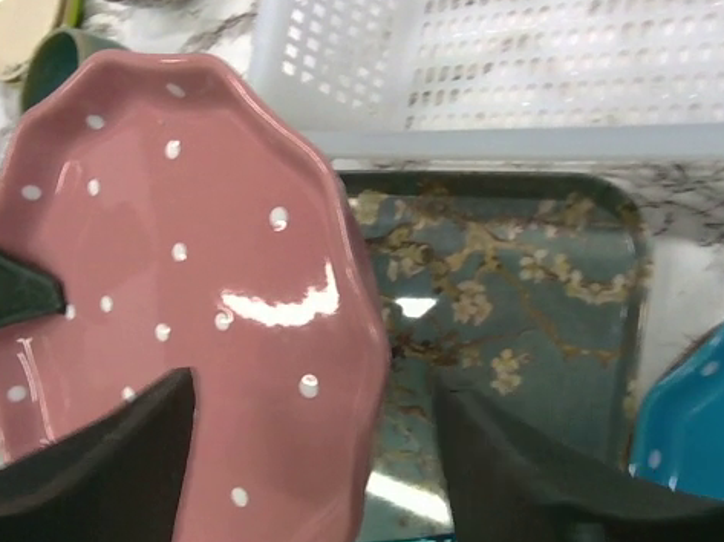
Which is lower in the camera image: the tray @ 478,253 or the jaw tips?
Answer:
The jaw tips are lower in the camera image.
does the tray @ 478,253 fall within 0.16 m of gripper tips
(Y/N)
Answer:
N
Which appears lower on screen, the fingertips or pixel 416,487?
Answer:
In the picture, pixel 416,487 appears lower than the fingertips.
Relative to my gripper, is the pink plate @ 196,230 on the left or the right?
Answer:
Left, judging by the image.
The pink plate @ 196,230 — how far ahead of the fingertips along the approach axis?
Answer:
The pink plate @ 196,230 is 0.071 m ahead.
